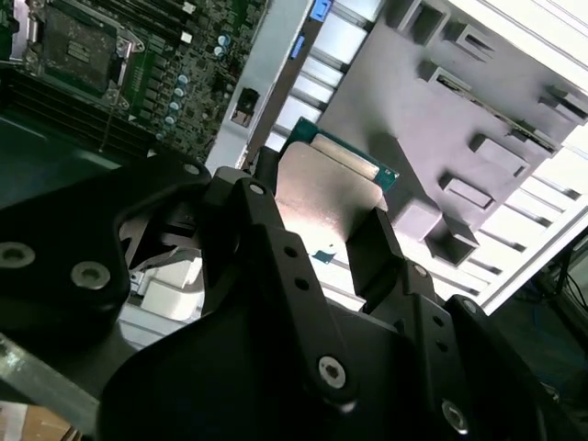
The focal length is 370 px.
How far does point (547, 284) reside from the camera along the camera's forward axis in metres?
1.17

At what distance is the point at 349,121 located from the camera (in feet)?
1.16

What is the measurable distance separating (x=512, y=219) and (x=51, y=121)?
494mm

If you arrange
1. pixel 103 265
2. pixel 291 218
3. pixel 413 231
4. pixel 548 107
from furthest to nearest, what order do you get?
pixel 548 107 > pixel 413 231 > pixel 291 218 > pixel 103 265

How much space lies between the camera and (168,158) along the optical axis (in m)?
0.11

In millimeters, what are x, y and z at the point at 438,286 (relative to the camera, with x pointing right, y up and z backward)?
(187, -88, -464)

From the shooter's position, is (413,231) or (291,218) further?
(413,231)

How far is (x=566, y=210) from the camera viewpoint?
0.40 metres

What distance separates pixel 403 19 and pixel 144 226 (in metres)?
0.27

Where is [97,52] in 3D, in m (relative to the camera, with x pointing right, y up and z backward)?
(-0.170, 0.144, -0.314)

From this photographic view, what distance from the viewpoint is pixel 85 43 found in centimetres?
31.0

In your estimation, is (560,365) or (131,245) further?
(560,365)

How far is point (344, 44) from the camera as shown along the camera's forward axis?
32.2 cm

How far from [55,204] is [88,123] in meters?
0.32

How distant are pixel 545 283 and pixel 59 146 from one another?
1.36 meters

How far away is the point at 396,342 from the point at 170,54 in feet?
1.03

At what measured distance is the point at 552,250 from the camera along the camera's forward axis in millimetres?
426

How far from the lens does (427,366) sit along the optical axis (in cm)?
7.5

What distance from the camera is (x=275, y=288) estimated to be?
0.249ft

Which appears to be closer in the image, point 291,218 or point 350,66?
point 291,218

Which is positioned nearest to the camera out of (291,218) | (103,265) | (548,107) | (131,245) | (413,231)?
(103,265)

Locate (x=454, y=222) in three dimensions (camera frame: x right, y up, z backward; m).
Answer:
(0.177, -0.006, -0.397)
